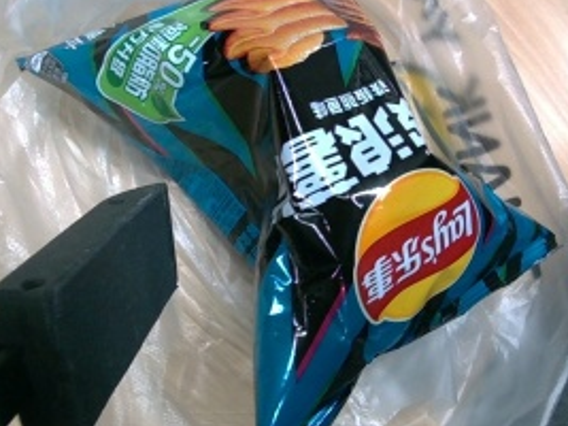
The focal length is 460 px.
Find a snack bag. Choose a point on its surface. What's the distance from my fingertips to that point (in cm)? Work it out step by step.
Where the fingertips would meet: pixel (376, 199), depth: about 11.2 cm
Snack bag: pixel (241, 79), depth: about 16.5 cm
Forward = object depth - fingertip depth = 16.5 - 11.2 = 5.3 cm
Right of the fingertips: about -4.4 cm
Down from the fingertips: about -3.9 cm
Straight-line distance = sqrt(forward^2 + right^2 + down^2) = sqrt(5.3^2 + (-4.4)^2 + (-3.9)^2) = 7.9 cm
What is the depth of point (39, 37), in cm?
18.2
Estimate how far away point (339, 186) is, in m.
0.152
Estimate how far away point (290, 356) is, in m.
0.155
